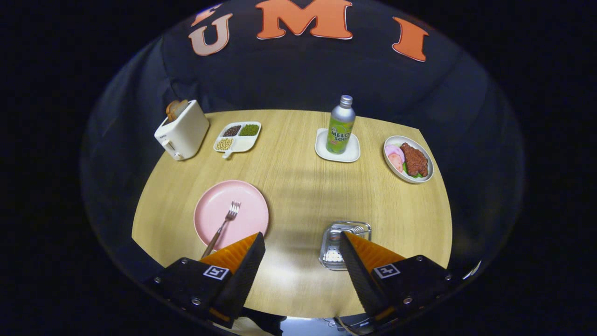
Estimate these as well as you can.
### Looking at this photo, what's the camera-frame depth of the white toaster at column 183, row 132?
33.9 cm.

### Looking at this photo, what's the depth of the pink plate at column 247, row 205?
33.2 cm.

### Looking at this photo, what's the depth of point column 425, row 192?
33.5 cm.

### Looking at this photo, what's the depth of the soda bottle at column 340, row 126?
31.9 cm.

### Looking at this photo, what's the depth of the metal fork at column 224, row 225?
30.4 cm.

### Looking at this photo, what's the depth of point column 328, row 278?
23.9 cm.

